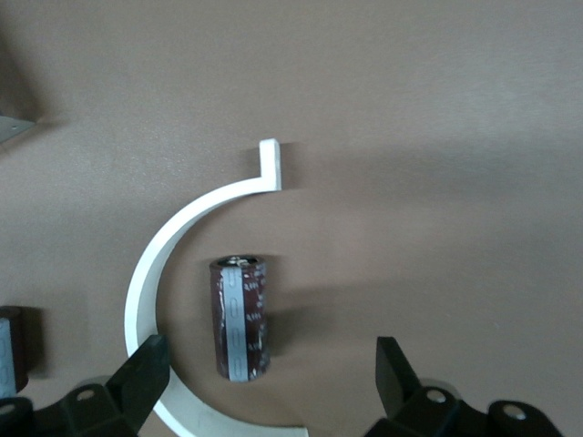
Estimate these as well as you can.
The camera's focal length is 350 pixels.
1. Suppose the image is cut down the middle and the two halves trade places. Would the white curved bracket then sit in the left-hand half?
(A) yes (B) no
(B) no
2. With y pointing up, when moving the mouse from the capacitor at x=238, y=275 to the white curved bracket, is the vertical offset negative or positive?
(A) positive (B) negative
(B) negative
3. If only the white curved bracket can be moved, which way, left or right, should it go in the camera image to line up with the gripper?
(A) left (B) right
(B) right
